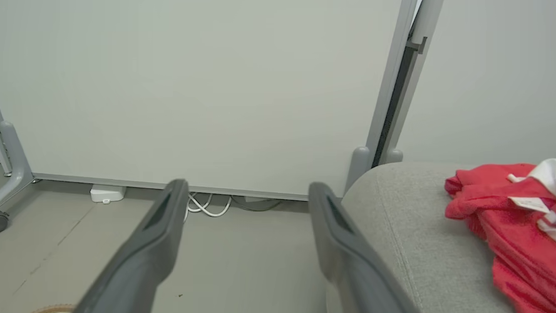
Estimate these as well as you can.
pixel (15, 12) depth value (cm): 61.9
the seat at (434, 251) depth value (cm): 31.9
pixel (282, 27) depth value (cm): 63.8
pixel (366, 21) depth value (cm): 63.2
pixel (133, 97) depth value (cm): 71.2
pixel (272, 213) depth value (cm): 88.0
